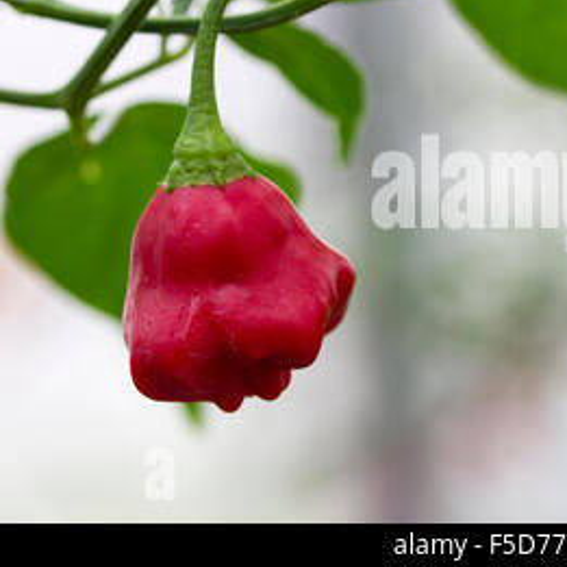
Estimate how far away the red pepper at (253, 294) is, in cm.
41.5
